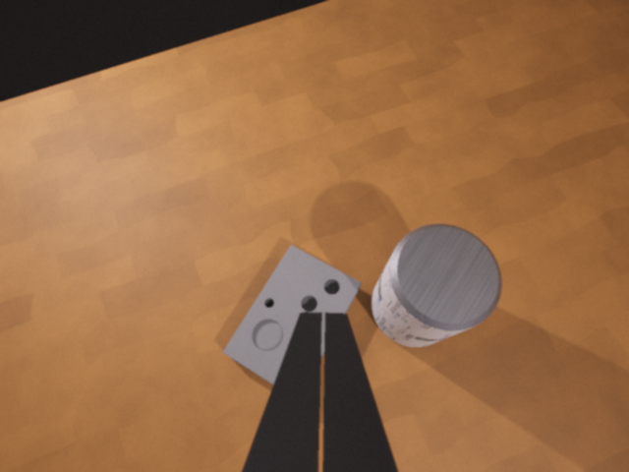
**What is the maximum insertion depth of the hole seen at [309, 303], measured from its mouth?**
about 0.6 inches

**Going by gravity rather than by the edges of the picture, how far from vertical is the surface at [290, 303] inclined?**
about 90°

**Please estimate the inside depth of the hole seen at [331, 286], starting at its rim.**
about 0.6 inches

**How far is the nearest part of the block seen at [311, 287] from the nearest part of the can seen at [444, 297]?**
about 0.5 inches

